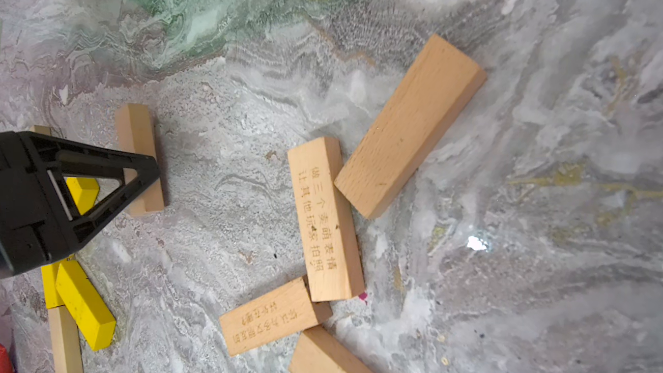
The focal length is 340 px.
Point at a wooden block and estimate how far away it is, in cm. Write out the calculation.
Pixel: (442, 82)
Edges: (382, 111), (432, 148)
Size in pixels = sqrt((432 - 382)^2 + (148 - 111)^2) = 62 px
Actual size: about 2.7 cm
Distance from the camera = focal length * actual size / size in pixels = 340 * 2.7 / 62 = 14.8 cm
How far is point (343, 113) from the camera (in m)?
0.178
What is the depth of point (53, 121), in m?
0.371
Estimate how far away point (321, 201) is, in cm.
17.0
